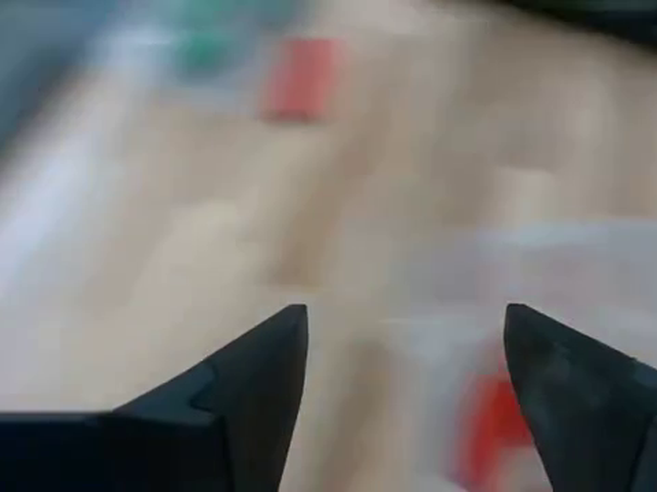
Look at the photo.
Could you estimate how far the spot at column 587, row 439 is from the camera?
[A] 12.2 centimeters [B] 6.9 centimeters
B
How far is it from the spot at column 185, row 204 over to the spot at column 67, row 149?
[A] 5.6 centimeters [B] 11.1 centimeters
B
From where this photo was taken, how far away is the spot at column 294, row 48?
[A] 62.9 centimeters [B] 43.5 centimeters [C] 90.8 centimeters
B
How much more remote from the camera is the spot at column 67, row 149 than the spot at column 188, row 412?
[A] 61.5 centimeters [B] 32.3 centimeters [C] 117.0 centimeters [D] 17.0 centimeters
B
i need the depth for the spot at column 185, row 204
[A] 36.6 centimeters [B] 20.2 centimeters
A
